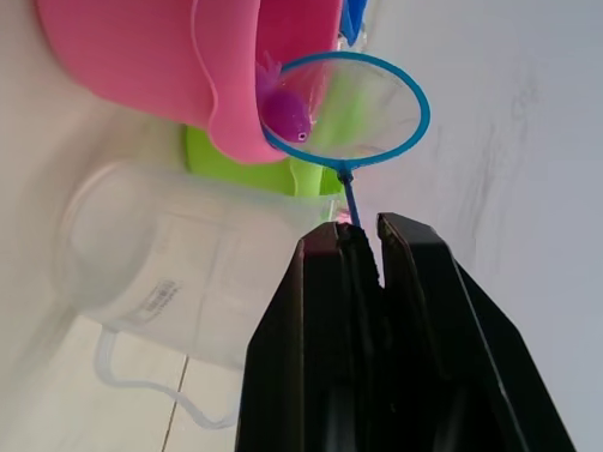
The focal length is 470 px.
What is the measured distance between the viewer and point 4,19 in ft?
0.49

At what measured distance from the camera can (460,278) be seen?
6.7cm

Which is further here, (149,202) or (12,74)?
(149,202)

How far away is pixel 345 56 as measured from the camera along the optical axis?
186 millimetres

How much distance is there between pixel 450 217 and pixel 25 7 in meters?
0.65

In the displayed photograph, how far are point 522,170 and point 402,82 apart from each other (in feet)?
1.93

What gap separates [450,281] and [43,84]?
165mm

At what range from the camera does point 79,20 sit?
0.16m

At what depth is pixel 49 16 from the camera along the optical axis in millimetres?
164

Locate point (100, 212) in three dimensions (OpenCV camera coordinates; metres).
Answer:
(-0.091, -0.006, 0.215)

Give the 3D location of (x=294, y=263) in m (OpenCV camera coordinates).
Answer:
(-0.001, 0.006, 0.075)

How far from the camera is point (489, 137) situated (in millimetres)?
707

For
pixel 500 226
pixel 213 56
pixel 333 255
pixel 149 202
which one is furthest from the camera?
pixel 500 226

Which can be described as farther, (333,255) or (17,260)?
(17,260)

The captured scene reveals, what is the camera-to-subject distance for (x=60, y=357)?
22.0 centimetres

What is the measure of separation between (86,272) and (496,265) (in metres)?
0.62

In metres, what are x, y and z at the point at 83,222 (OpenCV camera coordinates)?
(-0.096, -0.002, 0.211)

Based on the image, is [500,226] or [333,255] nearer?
[333,255]

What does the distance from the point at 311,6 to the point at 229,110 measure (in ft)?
0.27

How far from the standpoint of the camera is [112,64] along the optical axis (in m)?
0.17

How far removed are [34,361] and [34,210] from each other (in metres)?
0.07

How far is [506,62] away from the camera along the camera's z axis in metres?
0.70

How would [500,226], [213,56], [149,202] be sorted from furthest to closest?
[500,226]
[149,202]
[213,56]
